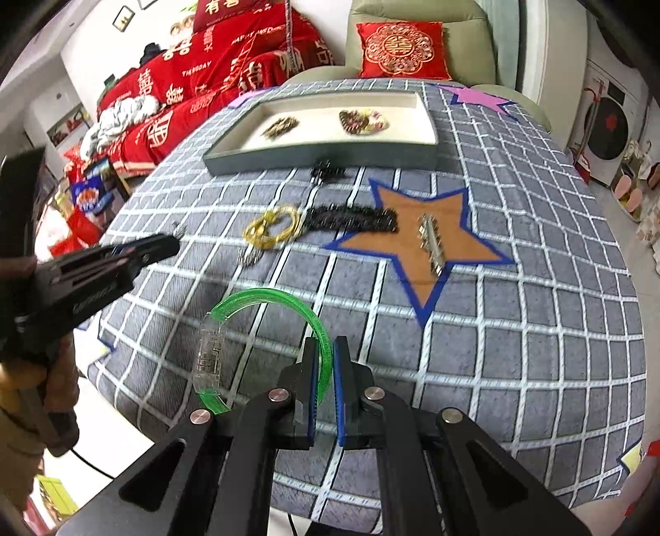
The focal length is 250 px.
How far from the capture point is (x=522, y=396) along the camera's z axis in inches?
4.65

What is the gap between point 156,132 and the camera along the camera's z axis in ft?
3.632

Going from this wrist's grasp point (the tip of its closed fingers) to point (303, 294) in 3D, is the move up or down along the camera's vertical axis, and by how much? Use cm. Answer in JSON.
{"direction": "up", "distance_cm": 2.7}

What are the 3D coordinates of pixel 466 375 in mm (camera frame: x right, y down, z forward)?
(92, 60, 137)

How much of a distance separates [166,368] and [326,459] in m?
0.143

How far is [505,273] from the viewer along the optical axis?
16.6 centimetres

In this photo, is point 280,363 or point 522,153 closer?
point 280,363

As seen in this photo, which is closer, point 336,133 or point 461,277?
point 461,277

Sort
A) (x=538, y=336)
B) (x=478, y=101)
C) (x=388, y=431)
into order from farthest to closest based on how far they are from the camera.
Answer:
(x=478, y=101)
(x=538, y=336)
(x=388, y=431)

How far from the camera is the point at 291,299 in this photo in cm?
13.6

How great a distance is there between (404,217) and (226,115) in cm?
52.2

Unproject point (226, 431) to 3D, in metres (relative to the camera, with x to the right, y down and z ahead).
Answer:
(-0.028, 0.044, 0.061)

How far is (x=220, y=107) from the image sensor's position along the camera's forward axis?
38.07 inches

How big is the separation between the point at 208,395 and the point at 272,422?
0.238ft

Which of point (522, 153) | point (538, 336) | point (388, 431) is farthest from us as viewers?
point (522, 153)

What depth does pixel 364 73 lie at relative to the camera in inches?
33.07

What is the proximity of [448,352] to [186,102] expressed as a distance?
5.654ft

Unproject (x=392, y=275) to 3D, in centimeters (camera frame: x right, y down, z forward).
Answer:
(5.1, -0.5, 18.4)

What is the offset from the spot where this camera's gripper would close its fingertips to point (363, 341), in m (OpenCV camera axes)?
(0.025, 0.003, 0.033)

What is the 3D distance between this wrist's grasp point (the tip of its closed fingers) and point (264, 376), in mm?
58

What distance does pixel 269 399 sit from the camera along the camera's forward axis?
2.81 inches

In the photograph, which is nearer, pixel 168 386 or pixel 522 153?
pixel 168 386

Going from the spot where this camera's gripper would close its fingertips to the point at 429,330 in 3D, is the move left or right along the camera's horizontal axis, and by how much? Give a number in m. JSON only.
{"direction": "right", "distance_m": 0.070}

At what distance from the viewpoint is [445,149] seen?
26.4 centimetres

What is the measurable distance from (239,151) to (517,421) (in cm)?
37.2

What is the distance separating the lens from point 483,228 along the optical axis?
19.3 cm

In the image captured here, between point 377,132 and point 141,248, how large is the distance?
0.308 m
